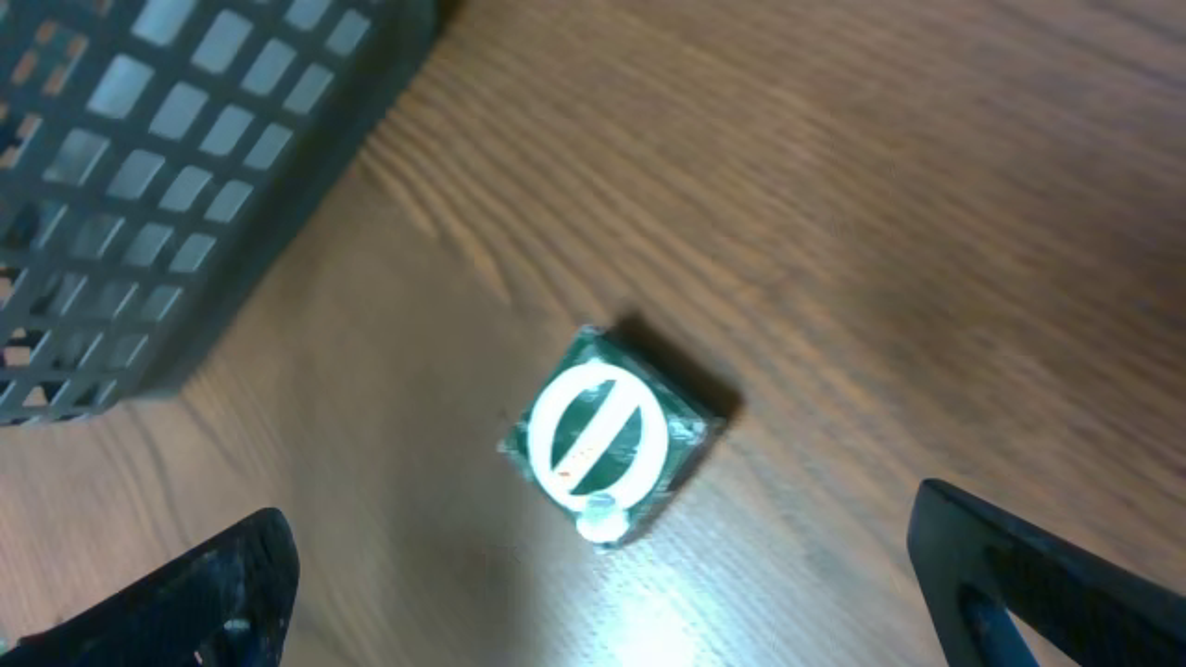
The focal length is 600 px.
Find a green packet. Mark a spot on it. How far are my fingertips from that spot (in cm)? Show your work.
Where the fingertips would meet: pixel (586, 551), depth ≈ 9.5 cm
Green packet: pixel (612, 432), depth ≈ 22.0 cm
Forward = object depth - fingertip depth = 22.0 - 9.5 = 12.5 cm
Right of the fingertips ≈ 0.9 cm
Down from the fingertips ≈ 0.3 cm
Distance = √(forward² + right² + down²) = √(12.5² + 0.9² + 0.3²) = 12.5 cm
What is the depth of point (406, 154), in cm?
32.5
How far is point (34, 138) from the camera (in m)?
0.229
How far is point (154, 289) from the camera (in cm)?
31.4
